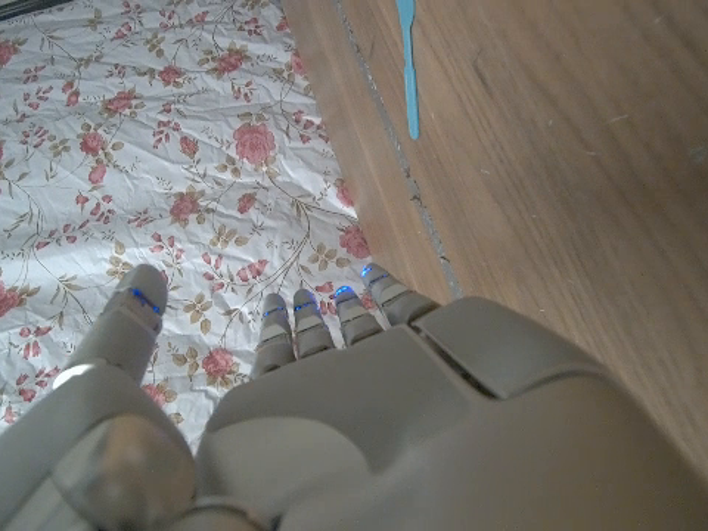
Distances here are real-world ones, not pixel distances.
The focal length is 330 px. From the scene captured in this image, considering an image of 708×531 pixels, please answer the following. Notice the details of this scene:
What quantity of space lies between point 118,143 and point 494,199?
0.685m

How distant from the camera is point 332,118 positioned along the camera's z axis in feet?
1.802

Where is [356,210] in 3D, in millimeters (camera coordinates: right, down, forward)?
(-1, -87, 578)

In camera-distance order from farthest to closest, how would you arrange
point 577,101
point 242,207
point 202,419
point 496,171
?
point 242,207 → point 202,419 → point 496,171 → point 577,101

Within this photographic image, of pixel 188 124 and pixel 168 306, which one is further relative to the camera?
pixel 188 124

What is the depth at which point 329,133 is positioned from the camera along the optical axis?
0.599 m

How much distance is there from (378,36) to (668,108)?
241 mm

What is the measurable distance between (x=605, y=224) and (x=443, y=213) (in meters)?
0.134

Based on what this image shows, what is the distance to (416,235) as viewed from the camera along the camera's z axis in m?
0.350

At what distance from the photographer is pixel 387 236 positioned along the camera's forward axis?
1.475 feet

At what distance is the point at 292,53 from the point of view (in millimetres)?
672

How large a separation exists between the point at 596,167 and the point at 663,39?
4.2cm

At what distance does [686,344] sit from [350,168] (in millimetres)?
454

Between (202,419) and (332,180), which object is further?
(332,180)

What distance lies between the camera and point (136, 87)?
63.4 cm

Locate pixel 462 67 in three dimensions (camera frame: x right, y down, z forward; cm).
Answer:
(6.1, -10.7, 20.8)

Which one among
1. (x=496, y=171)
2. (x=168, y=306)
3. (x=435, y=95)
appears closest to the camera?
(x=496, y=171)

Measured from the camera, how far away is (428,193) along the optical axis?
299 millimetres

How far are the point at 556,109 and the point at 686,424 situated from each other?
125 mm

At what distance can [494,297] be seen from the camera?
249mm

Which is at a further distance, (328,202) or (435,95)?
(328,202)

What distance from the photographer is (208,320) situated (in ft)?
1.678

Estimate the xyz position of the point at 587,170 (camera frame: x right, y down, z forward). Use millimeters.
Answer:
(94, -36, 153)
